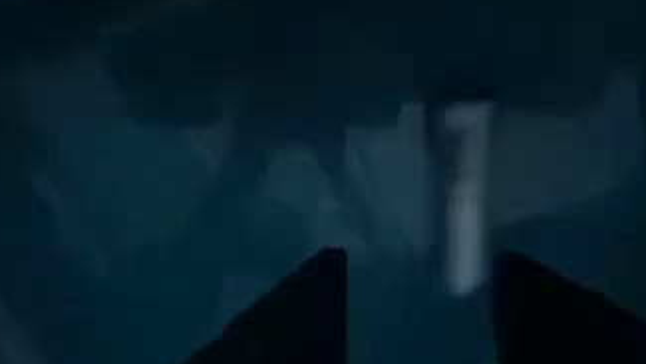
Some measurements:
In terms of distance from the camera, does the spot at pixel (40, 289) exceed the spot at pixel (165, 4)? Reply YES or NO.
YES
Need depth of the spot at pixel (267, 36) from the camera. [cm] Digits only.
12.1
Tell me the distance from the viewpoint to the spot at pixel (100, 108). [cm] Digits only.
12.9
